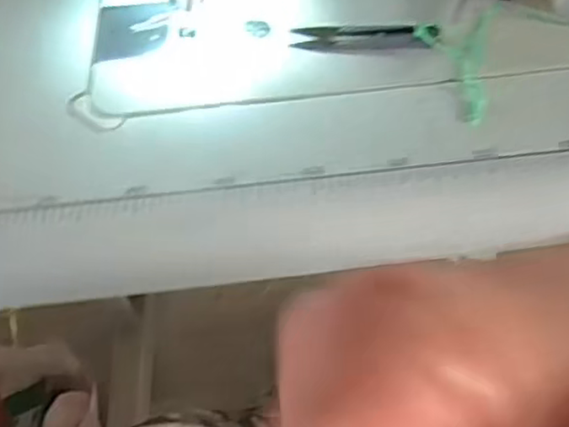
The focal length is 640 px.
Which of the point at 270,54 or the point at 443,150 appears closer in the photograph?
the point at 443,150

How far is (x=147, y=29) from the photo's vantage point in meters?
0.448

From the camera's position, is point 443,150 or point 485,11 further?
point 485,11

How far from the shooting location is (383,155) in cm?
36.5

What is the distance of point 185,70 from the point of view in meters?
0.424

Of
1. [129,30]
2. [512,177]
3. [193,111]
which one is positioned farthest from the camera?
[129,30]

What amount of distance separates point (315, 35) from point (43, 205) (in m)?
0.207

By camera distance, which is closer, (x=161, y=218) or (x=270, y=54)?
(x=161, y=218)

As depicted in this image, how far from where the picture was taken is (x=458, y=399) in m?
0.084

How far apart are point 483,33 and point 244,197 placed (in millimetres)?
197

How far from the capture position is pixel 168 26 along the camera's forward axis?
1.469 feet

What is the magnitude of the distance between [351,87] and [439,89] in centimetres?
5.6

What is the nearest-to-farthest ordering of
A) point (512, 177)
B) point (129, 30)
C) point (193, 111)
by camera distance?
point (512, 177), point (193, 111), point (129, 30)

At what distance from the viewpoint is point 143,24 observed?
452mm

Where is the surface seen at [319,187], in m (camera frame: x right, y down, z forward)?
(0.019, -0.014, 0.355)

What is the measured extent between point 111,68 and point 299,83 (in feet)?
0.414

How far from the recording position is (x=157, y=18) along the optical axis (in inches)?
17.89

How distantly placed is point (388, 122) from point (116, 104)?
6.73 inches

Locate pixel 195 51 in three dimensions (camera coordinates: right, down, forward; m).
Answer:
(-0.060, -0.109, 0.433)

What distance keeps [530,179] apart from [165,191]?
0.204 meters

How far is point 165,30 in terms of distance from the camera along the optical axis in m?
0.446

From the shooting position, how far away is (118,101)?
0.409 meters

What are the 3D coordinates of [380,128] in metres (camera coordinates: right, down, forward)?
(0.058, -0.051, 0.379)
